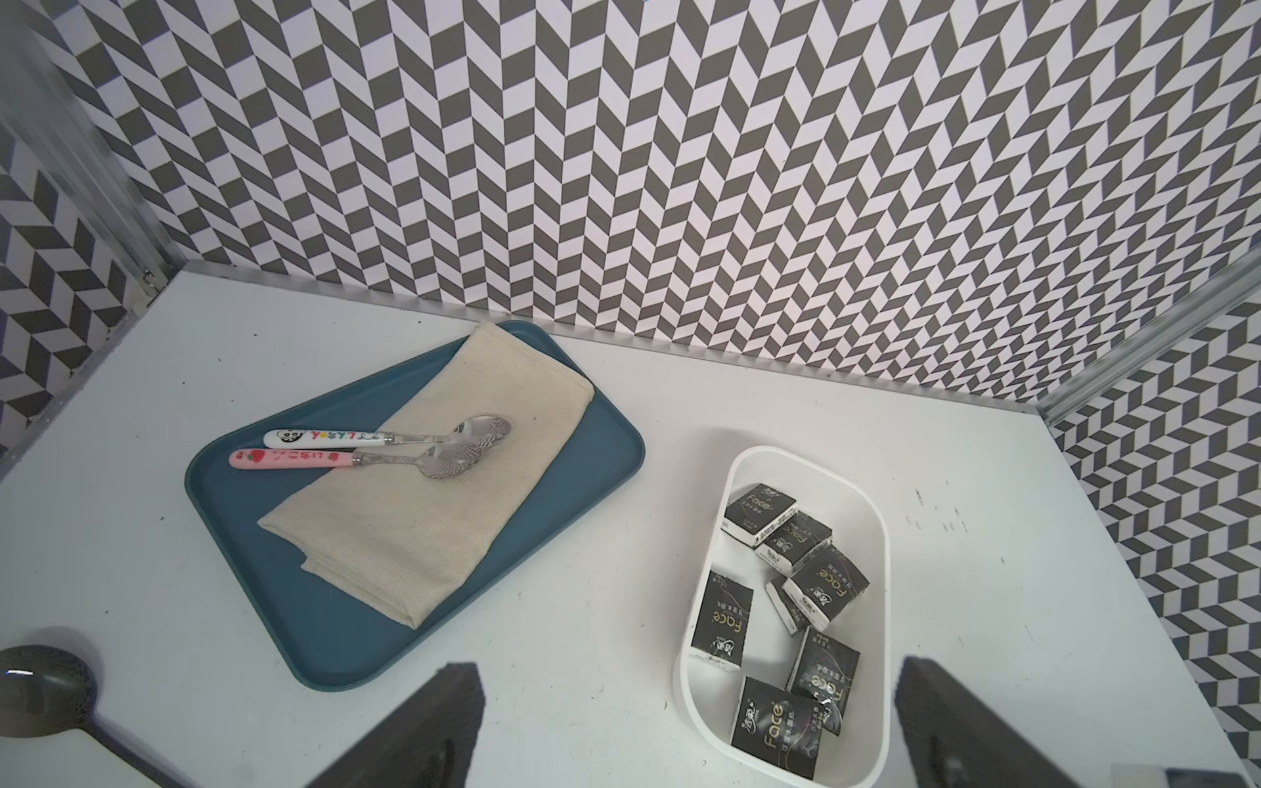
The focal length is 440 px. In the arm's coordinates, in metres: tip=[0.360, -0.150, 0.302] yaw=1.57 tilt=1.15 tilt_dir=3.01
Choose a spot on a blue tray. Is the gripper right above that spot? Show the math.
Blue tray: pixel (335, 638)
Where the gripper would land: (537, 737)
Gap right in the image ≈ -0.153 m
Gap up in the image ≈ 0.053 m
Image right, in the arm's axes = (cos(yaw), sin(yaw)) = (cos(1.57), sin(1.57)) = (0.001, 1.000)
Image up, in the arm's axes = (-sin(yaw), cos(yaw)) = (-1.000, 0.001)
Move = gap right * image right + gap up * image up = -0.153 * (0.001, 1.000) + 0.053 * (-1.000, 0.001) = (-0.053, -0.153) m
New position = tip + move = (0.360, -0.150) + (-0.053, -0.153) = (0.307, -0.303) m
Length of the move = sqrt((-0.053)^2 + (-0.153)^2) = 0.162 m
Lined up (within 0.02 m)? 0.162 >= 0.02, so no
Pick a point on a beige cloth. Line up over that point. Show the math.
Beige cloth: pixel (391, 532)
Where the gripper would land: (537, 737)
Gap right in the image ≈ -0.136 m
Gap up in the image ≈ 0.125 m
Image right, in the arm's axes = (cos(yaw), sin(yaw)) = (cos(1.57), sin(1.57)) = (0.001, 1.000)
Image up, in the arm's axes = (-sin(yaw), cos(yaw)) = (-1.000, 0.001)
Move = gap right * image right + gap up * image up = -0.136 * (0.001, 1.000) + 0.125 * (-1.000, 0.001) = (-0.125, -0.136) m
New position = tip + move = (0.360, -0.150) + (-0.125, -0.136) = (0.235, -0.286) m
Length of the move = sqrt((-0.125)^2 + (-0.136)^2) = 0.185 m
Lined up already (within 0.02 m)? 0.185 >= 0.02, so no
